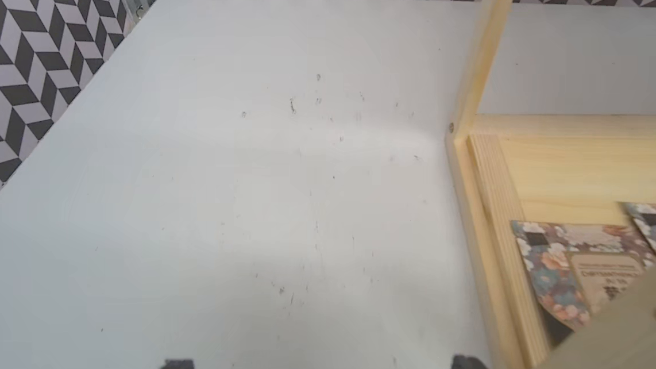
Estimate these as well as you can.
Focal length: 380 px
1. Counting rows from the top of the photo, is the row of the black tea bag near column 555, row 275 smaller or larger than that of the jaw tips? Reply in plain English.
The row number is smaller for the black tea bag near column 555, row 275.
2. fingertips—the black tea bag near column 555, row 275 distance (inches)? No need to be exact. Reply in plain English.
From the fingertips, the distance to the black tea bag near column 555, row 275 comes to 7 inches.
